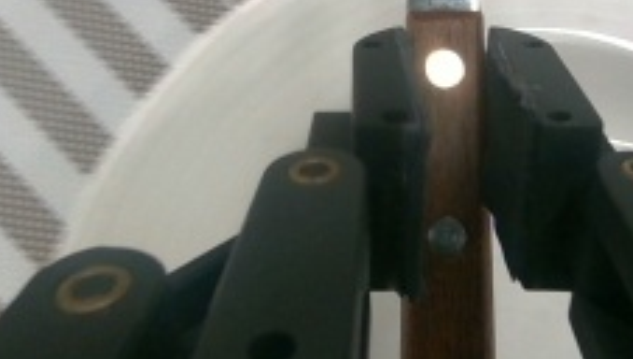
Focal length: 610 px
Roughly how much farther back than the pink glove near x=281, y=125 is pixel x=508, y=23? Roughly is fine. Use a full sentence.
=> This photo doesn't show any pink glove.
What distance is the wooden-handled utensil from the camera at? Roughly is fine. Use a full sentence.
=> The camera sees the wooden-handled utensil at a depth of 10 cm.
How far into the scene is pixel x=603, y=220, counting from the camera? Roughly is fine. Use a full sentence.
=> The depth at pixel x=603, y=220 is 7 cm.
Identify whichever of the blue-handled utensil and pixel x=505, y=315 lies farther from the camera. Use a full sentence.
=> I don't see the blue-handled utensil anywhere in the frame.
